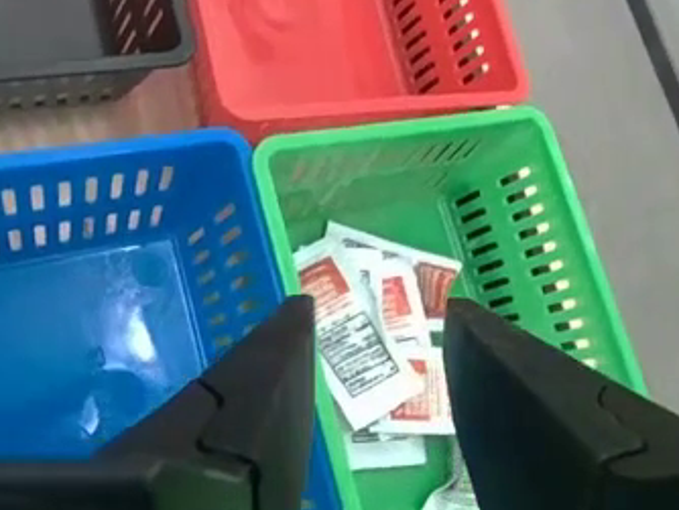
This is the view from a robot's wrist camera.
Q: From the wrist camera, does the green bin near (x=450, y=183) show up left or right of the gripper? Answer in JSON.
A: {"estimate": "right"}
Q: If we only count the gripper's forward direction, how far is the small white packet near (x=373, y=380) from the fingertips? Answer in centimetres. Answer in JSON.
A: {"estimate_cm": 8.9}
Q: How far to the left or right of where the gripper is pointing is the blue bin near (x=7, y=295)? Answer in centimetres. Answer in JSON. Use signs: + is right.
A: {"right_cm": -10.5}
